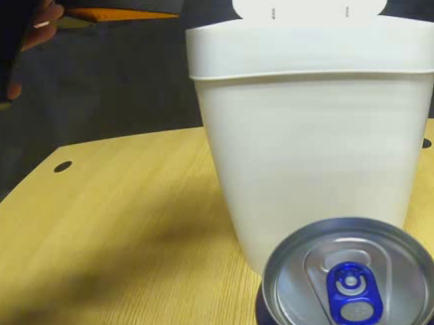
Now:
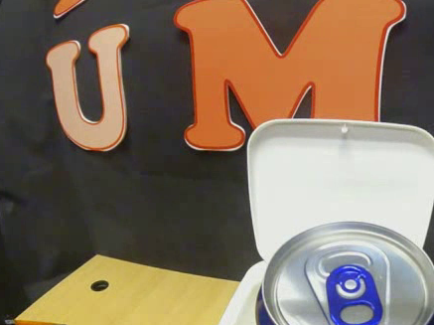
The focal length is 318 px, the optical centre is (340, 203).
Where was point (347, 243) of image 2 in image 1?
moved
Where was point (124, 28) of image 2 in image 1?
out of view
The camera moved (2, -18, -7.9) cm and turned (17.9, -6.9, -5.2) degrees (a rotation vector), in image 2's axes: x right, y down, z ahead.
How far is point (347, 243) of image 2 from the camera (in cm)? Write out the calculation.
Same point in image 1: it moved, so can't triangulate
Depth ≈ 10.3 cm
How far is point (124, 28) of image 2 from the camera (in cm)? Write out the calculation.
Same point in image 1: out of view, so can't triangulate
Depth ≈ 36.8 cm
